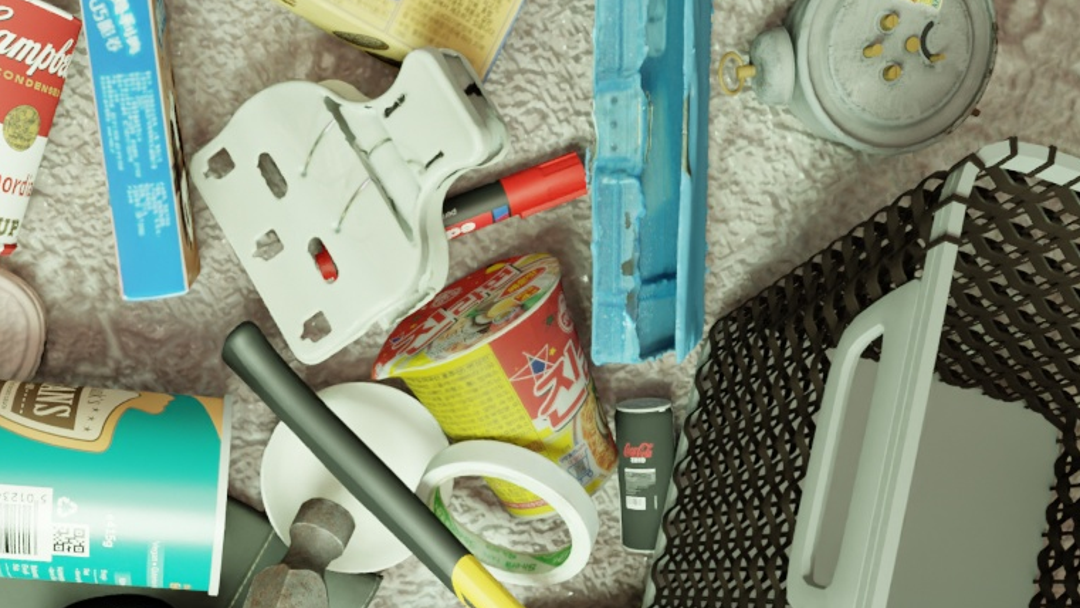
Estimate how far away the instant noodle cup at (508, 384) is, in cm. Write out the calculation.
Endpoints: (443, 289), (552, 513)
Actual span ~ 12.9 cm
Apparent span = sqrt((552 - 443)**2 + (513 - 289)**2) = 249 px
Focal length ~ 1300 px
Depth = focal length * actual span / apparent span = 1300 * 12.9 / 249 = 67.3 cm
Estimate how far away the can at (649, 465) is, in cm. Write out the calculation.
Endpoints: (642, 397), (651, 553)
Actual span ~ 8.6 cm
Apparent span = sqrt((651 - 642)**2 + (553 - 397)**2) = 156 px
Depth = focal length * actual span / apparent span = 1300 * 8.6 / 156 = 71.7 cm
